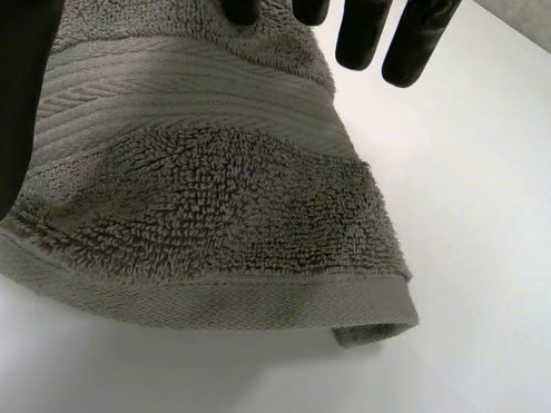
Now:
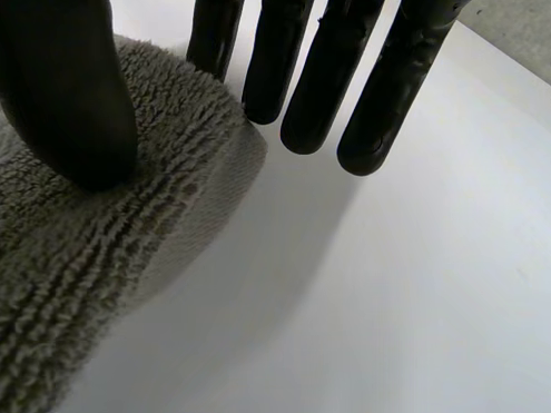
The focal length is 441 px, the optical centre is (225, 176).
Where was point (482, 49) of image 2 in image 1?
out of view
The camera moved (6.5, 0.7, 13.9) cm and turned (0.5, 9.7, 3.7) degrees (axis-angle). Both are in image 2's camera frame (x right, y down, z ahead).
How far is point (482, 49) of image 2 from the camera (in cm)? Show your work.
Match in image 1: out of view, so can't triangulate
Estimated depth ≈ 43.0 cm
